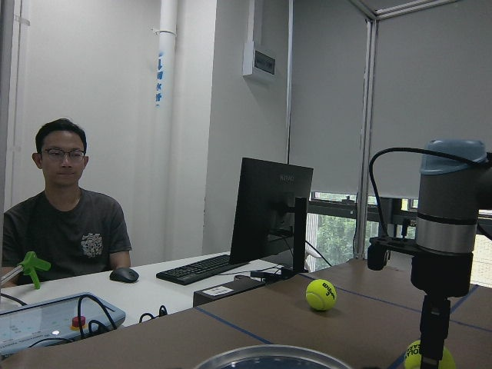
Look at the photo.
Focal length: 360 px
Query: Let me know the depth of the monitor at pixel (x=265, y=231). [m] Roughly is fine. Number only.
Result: 1.17
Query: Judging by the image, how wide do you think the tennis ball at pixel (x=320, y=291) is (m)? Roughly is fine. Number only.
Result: 0.07
